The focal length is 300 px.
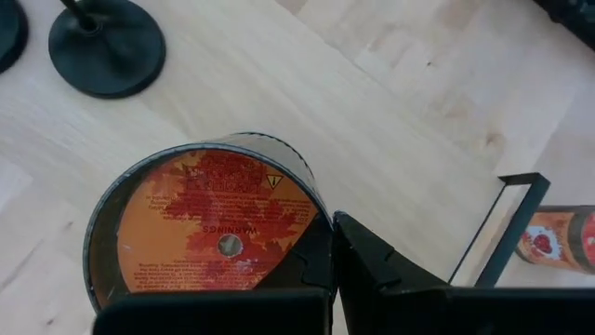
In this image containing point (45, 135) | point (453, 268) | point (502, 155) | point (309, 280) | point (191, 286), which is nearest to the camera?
point (309, 280)

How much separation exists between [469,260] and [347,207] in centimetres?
9.6

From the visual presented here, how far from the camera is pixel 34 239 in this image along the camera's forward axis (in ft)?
1.010

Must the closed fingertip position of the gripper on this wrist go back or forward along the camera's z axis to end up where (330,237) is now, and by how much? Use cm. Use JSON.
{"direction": "back", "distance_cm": 2.6}

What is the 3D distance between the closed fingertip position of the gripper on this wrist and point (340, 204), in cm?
10.7

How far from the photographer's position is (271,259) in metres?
0.116

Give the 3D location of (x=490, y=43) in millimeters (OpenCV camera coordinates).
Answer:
(271, -181, 423)

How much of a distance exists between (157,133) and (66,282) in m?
0.229

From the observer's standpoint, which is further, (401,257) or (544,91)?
(544,91)

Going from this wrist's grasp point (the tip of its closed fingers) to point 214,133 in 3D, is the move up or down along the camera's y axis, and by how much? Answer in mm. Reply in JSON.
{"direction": "up", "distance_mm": 44}

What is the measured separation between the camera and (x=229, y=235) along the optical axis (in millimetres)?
114

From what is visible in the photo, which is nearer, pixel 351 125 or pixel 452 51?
pixel 351 125

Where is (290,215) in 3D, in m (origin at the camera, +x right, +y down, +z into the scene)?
(-0.004, 0.017, 0.114)

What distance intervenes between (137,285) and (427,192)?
19.5 centimetres

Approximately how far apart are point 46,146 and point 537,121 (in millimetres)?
550

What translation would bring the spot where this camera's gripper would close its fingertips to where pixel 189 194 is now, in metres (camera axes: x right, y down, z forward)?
(-0.051, -0.010, 0.001)

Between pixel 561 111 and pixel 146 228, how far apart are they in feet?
1.792

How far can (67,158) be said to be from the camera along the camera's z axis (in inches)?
7.50

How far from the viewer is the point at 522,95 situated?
421mm

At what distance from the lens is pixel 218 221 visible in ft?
0.370

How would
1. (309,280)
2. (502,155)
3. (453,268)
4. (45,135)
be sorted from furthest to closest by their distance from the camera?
(502,155) → (453,268) → (45,135) → (309,280)

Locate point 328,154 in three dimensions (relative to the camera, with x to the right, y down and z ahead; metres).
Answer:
(0.021, -0.011, 0.217)

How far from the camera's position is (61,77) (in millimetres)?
196

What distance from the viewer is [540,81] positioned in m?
0.428

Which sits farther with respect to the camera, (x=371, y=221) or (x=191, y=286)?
(x=371, y=221)

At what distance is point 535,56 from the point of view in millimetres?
432

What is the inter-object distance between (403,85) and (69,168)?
1.207 feet
